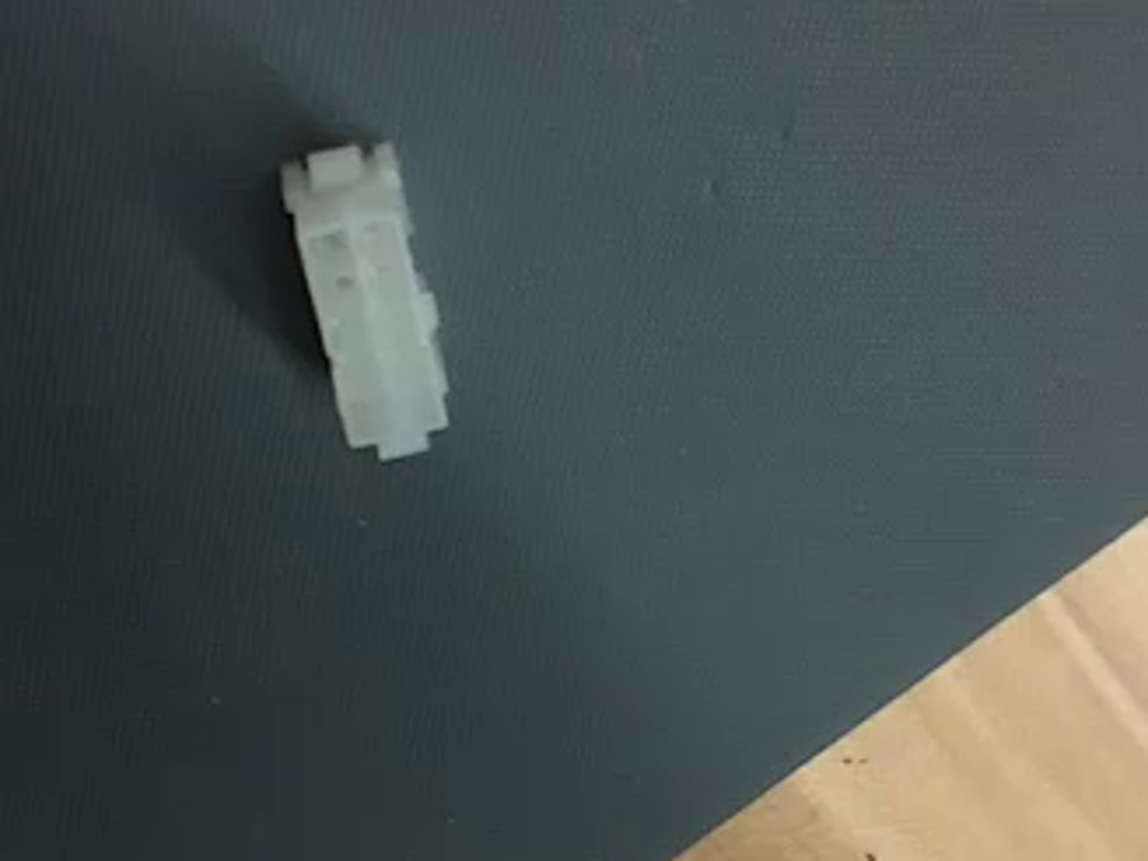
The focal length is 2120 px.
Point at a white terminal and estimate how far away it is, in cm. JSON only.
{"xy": [341, 190], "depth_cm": 20.4}
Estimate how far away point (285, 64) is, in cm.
21.1
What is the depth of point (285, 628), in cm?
23.3
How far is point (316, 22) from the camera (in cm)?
20.9
